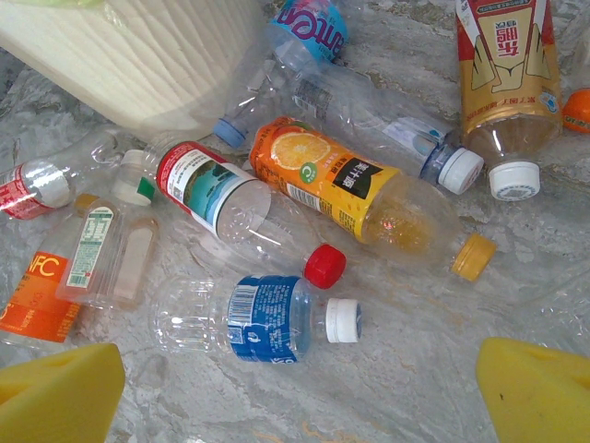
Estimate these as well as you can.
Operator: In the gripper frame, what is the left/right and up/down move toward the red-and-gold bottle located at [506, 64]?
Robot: Right 14.8 centimeters, up 6.5 centimeters.
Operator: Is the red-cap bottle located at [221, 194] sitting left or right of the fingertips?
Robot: Left.
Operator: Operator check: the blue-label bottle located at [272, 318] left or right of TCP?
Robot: Left.
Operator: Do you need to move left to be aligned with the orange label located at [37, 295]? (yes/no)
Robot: Yes.
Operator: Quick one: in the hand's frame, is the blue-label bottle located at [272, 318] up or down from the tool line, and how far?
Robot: Down 9.0 centimeters.
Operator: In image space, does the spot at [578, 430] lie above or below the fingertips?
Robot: Below.
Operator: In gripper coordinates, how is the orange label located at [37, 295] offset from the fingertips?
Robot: Left 24.0 centimeters, down 13.0 centimeters, forward 20.1 centimeters.
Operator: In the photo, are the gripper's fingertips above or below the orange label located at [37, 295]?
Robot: Below.
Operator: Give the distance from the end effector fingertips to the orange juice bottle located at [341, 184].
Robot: Approximately 18.7 centimeters.
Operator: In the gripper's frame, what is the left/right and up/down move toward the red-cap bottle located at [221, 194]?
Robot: Left 6.1 centimeters, down 3.3 centimeters.
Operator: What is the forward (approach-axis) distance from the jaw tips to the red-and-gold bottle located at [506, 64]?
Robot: Approximately 20.4 centimeters.
